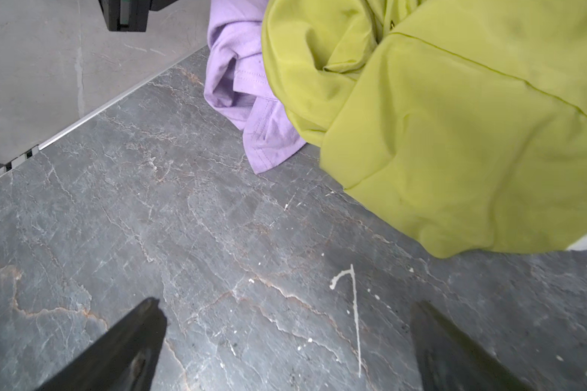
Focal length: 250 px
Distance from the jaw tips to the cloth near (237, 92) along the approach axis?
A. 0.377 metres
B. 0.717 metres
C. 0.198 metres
C
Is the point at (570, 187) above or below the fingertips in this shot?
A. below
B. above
B
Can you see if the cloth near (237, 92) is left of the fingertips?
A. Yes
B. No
A
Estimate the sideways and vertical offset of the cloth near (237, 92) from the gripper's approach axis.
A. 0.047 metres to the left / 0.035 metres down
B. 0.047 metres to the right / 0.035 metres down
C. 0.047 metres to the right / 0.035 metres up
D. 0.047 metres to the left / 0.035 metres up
D
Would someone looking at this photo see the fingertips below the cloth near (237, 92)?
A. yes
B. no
A
